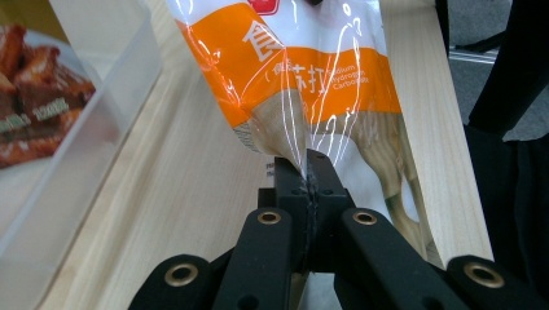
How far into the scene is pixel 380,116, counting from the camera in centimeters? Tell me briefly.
The z-distance from the camera to pixel 380,116 is 12.7 cm.

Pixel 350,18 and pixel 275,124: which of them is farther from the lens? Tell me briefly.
Measured from the camera, the farther of pixel 350,18 and pixel 275,124 is pixel 350,18.

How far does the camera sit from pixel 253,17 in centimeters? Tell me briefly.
Pixel 253,17 appears at a camera distance of 10.2 cm.

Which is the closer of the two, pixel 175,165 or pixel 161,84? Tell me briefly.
Of pixel 175,165 and pixel 161,84, the one in front from the camera's view is pixel 175,165.

